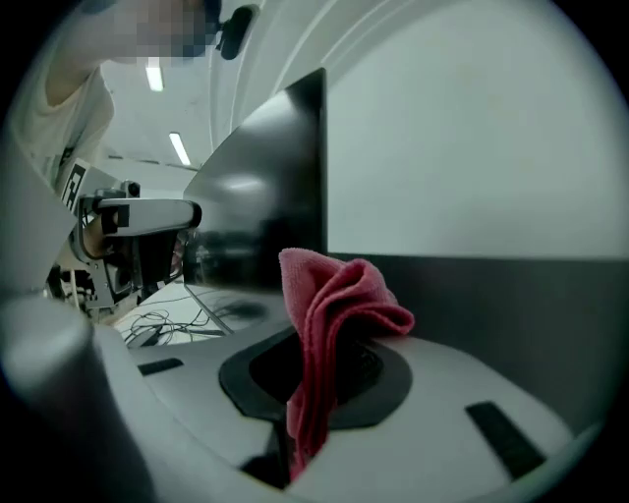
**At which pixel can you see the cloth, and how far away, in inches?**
(334, 305), 3.4 inches

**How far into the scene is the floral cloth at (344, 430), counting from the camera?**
Not visible

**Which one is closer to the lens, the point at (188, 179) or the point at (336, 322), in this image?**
The point at (336, 322)

